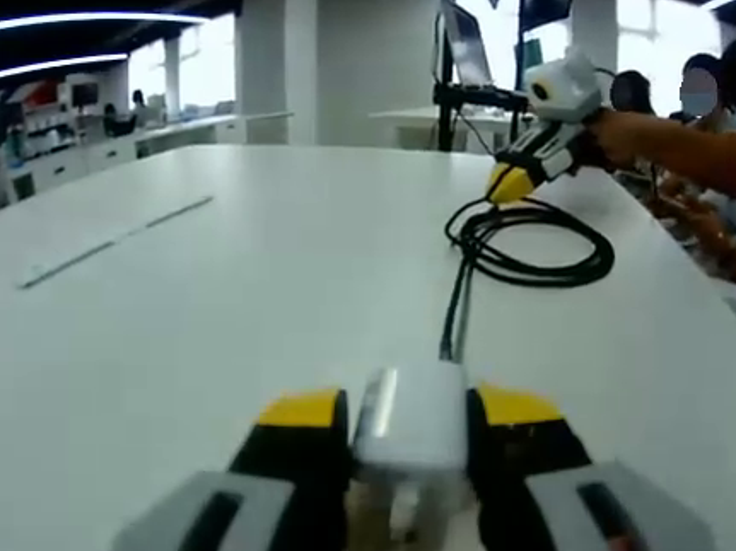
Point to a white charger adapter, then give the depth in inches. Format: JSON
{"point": [410, 434], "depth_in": 3.5}
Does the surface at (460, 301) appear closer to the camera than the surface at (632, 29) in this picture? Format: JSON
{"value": true}
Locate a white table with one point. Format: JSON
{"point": [157, 345]}
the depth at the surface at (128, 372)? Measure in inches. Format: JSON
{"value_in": 6.4}
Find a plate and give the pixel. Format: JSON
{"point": null}
